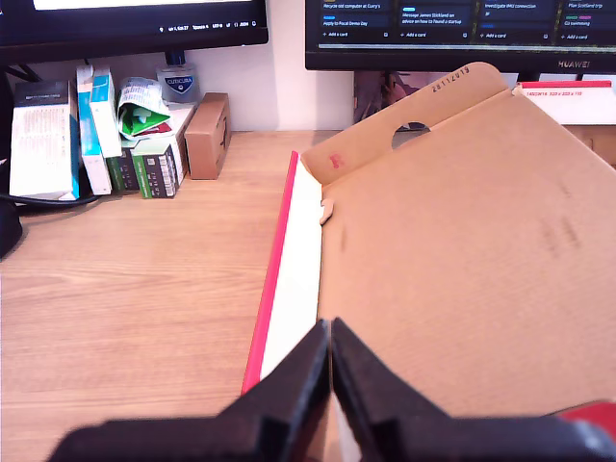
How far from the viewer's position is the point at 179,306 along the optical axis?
0.32 m

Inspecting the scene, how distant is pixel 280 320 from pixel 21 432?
0.15 meters

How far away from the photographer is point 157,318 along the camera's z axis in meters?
0.31

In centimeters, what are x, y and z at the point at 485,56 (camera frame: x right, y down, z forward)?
(17.2, -19.1, 45.4)

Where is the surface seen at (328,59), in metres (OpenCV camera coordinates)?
(0.010, -0.198, 0.477)

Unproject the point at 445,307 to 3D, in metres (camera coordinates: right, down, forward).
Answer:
(0.071, 0.038, 0.245)

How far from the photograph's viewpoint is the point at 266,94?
0.61 meters

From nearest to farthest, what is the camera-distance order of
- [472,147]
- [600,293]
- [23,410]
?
[600,293]
[23,410]
[472,147]

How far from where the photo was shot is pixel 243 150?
0.57 metres

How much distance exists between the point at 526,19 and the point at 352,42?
172 mm

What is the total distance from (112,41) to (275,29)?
7.93 inches

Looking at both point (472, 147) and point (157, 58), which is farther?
point (157, 58)

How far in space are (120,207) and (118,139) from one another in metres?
0.07

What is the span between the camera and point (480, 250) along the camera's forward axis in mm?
263

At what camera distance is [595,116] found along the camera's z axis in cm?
41.2

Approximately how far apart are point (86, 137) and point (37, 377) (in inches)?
9.90

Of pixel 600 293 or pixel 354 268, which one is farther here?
pixel 354 268

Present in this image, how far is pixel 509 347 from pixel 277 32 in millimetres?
501

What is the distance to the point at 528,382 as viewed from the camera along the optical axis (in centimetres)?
19.1

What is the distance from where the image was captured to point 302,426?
0.08 metres

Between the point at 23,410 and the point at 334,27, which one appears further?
the point at 334,27

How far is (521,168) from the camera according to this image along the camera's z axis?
11.71 inches

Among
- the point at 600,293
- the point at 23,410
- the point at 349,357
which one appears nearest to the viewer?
the point at 349,357
